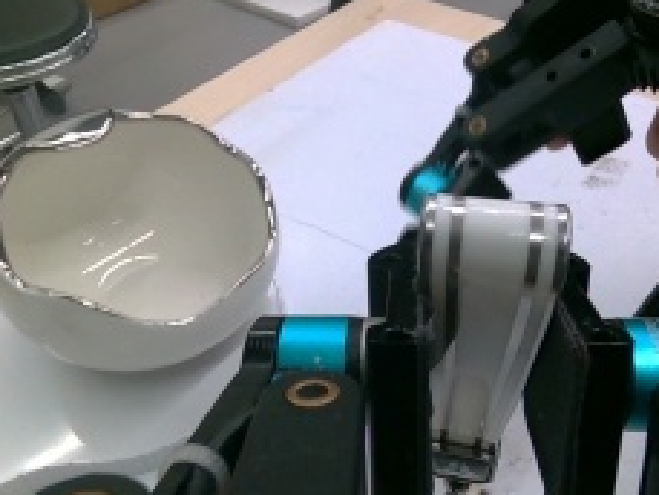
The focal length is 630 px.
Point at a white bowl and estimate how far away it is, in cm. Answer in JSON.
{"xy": [125, 237], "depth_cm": 34.8}
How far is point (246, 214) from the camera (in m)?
0.335
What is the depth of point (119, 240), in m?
0.346
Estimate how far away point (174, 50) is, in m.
1.979
